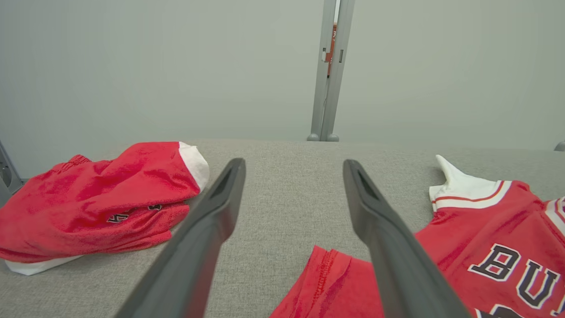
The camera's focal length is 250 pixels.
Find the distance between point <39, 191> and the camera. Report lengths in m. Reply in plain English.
The distance from the camera to point <39, 191> is 0.266 meters.

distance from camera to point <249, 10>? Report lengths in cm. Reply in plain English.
Point <249, 10> sits 61.7 centimeters from the camera.

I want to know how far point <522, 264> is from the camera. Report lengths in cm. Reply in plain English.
Point <522, 264> lies at roughly 23.3 centimeters from the camera.

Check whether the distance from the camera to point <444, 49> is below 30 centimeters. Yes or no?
No.

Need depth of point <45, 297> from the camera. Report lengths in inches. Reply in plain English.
Point <45, 297> sits 7.8 inches from the camera.

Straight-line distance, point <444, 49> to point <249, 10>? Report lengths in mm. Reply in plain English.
The distance from point <444, 49> to point <249, 10> is 563 millimeters.

